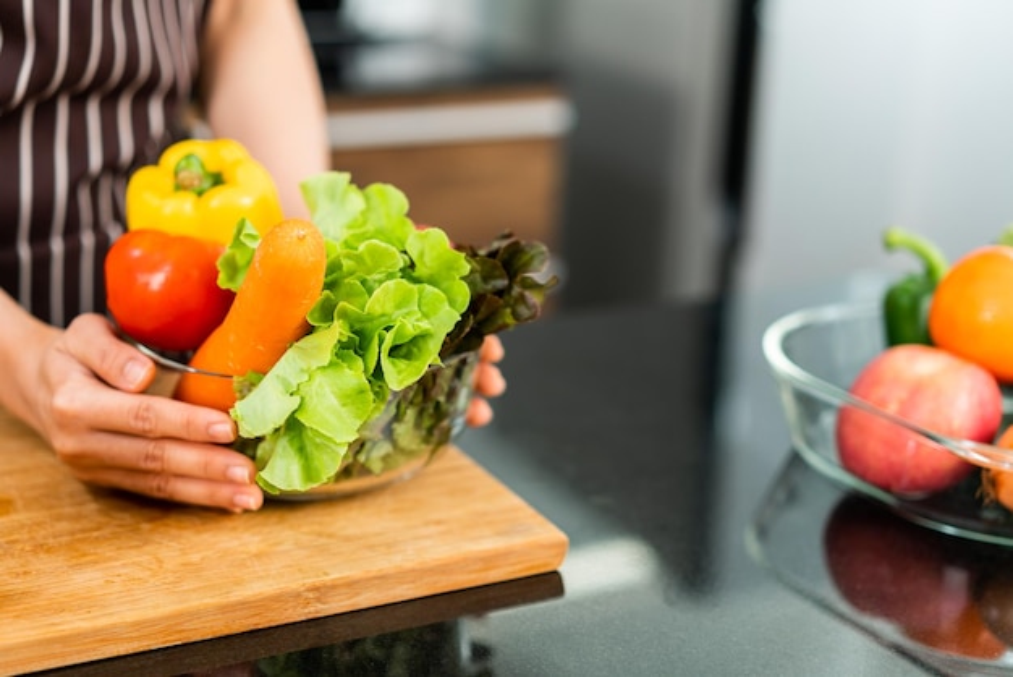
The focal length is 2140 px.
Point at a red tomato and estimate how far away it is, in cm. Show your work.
Location: (165, 289)
Edge pixels: (112, 246), (214, 327)
Size in pixels = sqrt((214 - 112)**2 + (327 - 246)**2) = 130 px
Actual size ~ 7.2 cm
Distance from the camera = focal length * actual size / size in pixels = 2140 * 7.2 / 130 = 118.5 cm
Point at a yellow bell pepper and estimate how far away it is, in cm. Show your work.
Location: (203, 191)
Edge pixels: (127, 193), (277, 190)
Size in pixels = sqrt((277 - 127)**2 + (193 - 190)**2) = 150 px
Actual size ~ 8.8 cm
Distance from the camera = focal length * actual size / size in pixels = 2140 * 8.8 / 150 = 125.5 cm
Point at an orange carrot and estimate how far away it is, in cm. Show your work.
Location: (261, 313)
Edge pixels: (201, 404), (316, 227)
Size in pixels = sqrt((316 - 201)**2 + (404 - 227)**2) = 211 px
Actual size ~ 11.1 cm
Distance from the camera = focal length * actual size / size in pixels = 2140 * 11.1 / 211 = 112.6 cm
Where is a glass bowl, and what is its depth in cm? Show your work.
Location: (381, 433)
Edge pixels: (151, 391), (461, 430)
Size in pixels = sqrt((461 - 151)**2 + (430 - 391)**2) = 312 px
Actual size ~ 17.5 cm
Distance from the camera = focal length * actual size / size in pixels = 2140 * 17.5 / 312 = 120.0 cm
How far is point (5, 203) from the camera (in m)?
1.46
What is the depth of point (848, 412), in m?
1.24
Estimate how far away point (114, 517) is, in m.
1.19
